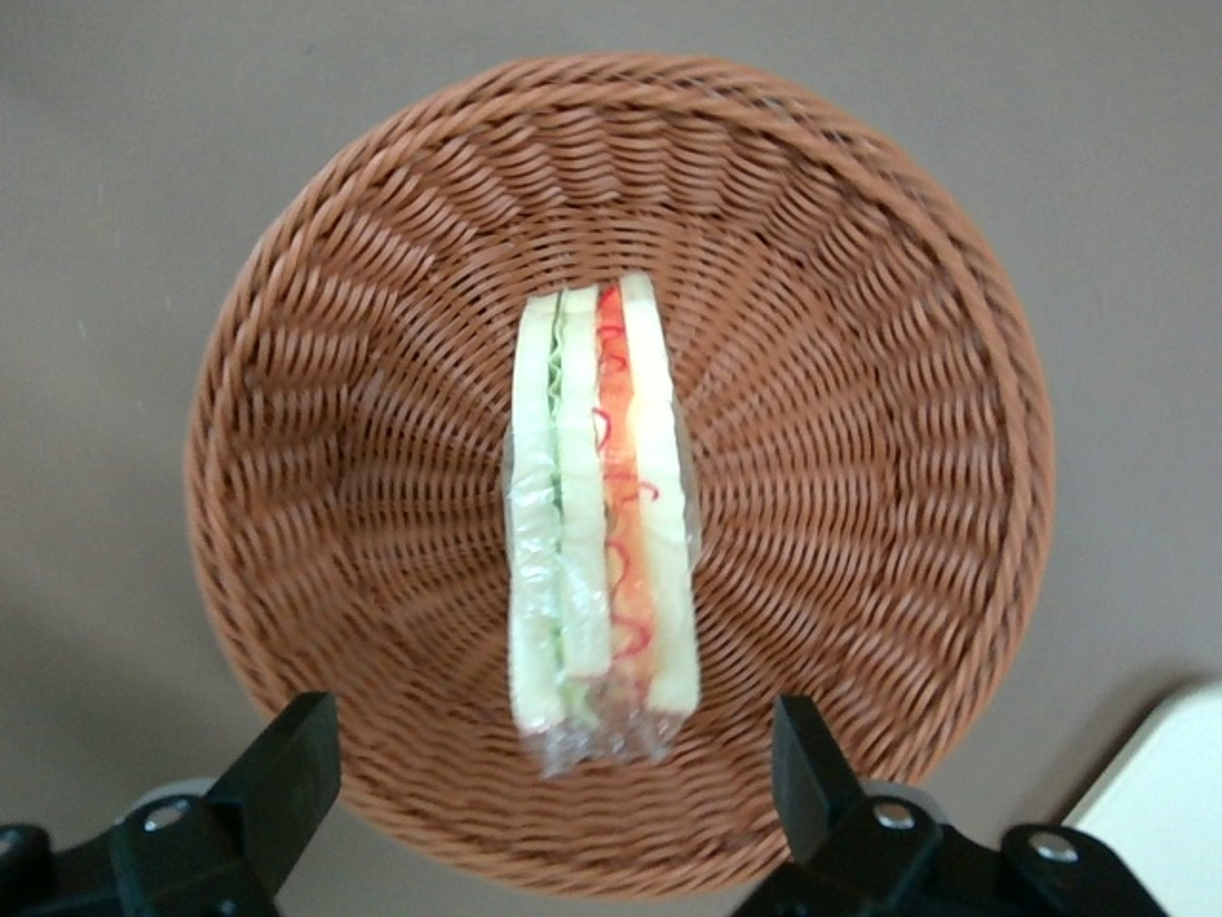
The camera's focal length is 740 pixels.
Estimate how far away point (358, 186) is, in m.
0.228
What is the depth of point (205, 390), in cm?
24.0
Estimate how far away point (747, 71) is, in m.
0.223
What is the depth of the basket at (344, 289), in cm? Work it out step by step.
True size ≈ 28.9 cm
Opposite edges: (248, 691), (988, 250)
Size in the image = sqrt((988 - 248)^2 + (691 - 250)^2) = 861 px
Distance = focal length * true size / size in the image = 740 * 28.9 / 861 = 24.8 cm
